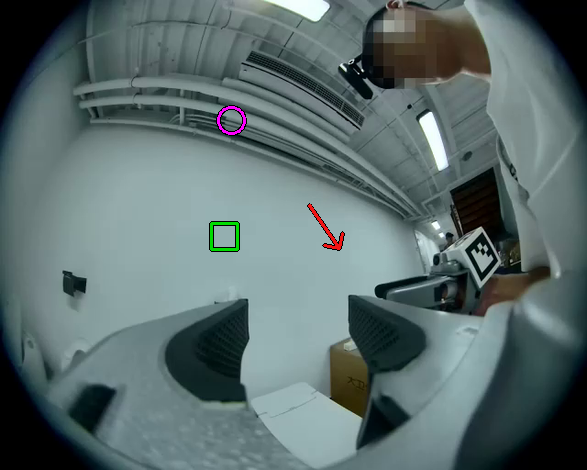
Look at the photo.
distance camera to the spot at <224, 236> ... 0.95 m
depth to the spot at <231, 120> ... 1.06 m
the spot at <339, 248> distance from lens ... 1.53 m
